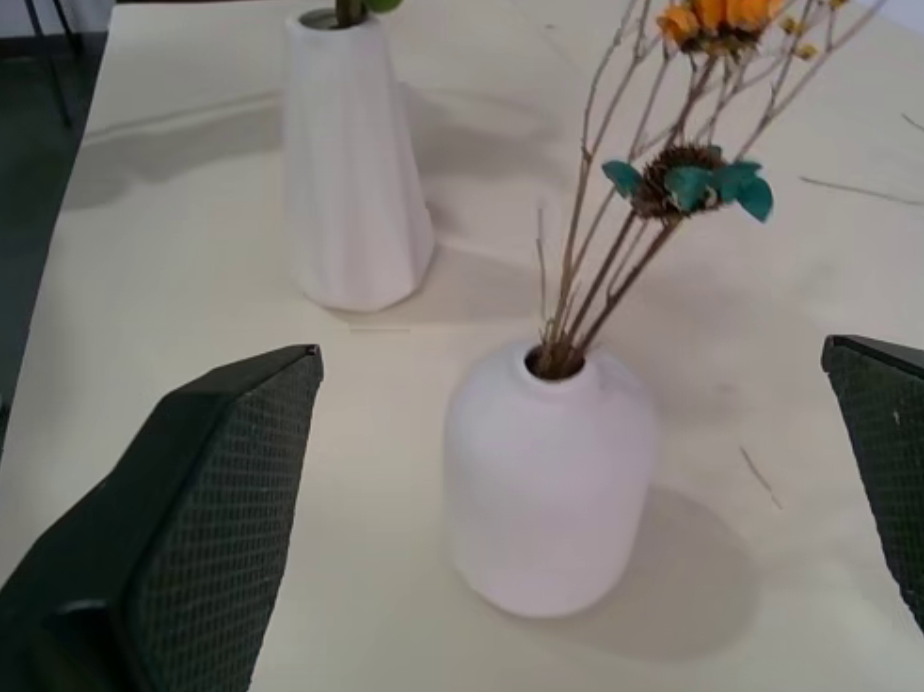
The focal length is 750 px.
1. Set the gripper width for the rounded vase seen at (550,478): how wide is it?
6.8 centimetres.
